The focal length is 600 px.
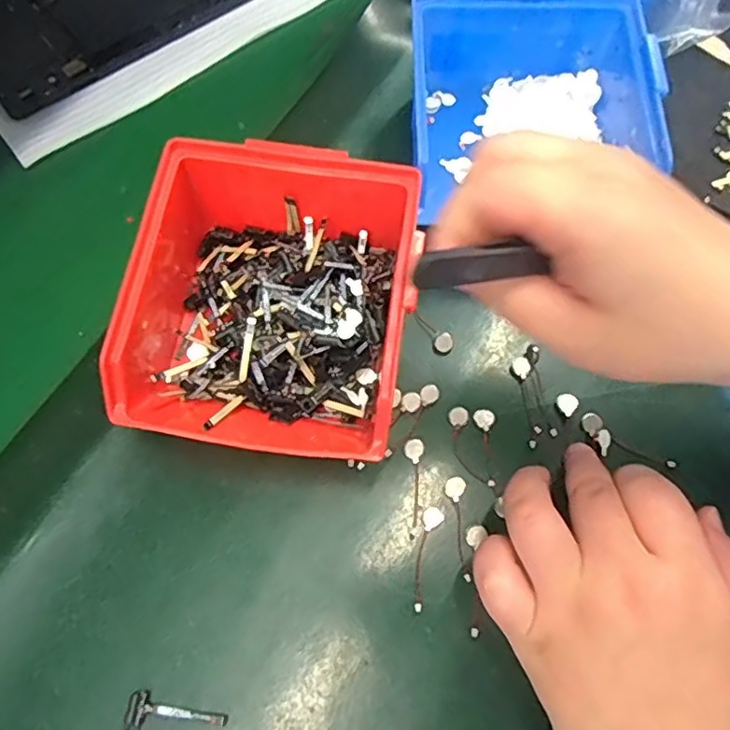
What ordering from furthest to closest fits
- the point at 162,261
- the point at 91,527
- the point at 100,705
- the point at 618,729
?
1. the point at 162,261
2. the point at 91,527
3. the point at 100,705
4. the point at 618,729

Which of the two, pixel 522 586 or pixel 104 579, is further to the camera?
pixel 104 579

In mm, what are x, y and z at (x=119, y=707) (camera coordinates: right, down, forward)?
(-103, 144, 251)

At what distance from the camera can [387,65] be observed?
0.38m

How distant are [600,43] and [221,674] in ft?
1.25

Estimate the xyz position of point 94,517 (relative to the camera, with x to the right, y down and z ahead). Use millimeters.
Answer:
(-126, 71, 278)

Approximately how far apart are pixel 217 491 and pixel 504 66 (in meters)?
0.29

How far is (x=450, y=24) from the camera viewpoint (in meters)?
0.34

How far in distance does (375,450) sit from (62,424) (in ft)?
0.52

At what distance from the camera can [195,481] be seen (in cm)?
28.6

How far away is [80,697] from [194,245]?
219mm

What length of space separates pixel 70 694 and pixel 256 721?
8.0 centimetres

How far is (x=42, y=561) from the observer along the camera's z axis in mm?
270

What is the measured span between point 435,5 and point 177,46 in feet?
0.60

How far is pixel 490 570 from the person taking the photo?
0.23 metres

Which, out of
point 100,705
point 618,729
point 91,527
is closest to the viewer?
point 618,729

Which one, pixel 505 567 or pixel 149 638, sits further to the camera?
pixel 149 638

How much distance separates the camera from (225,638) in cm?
26.3

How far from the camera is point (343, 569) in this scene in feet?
0.89

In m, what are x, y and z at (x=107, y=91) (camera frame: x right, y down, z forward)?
(-0.167, -0.178, 0.390)

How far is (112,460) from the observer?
288 millimetres

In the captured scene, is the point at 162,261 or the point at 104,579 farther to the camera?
the point at 162,261

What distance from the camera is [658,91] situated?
0.975 ft
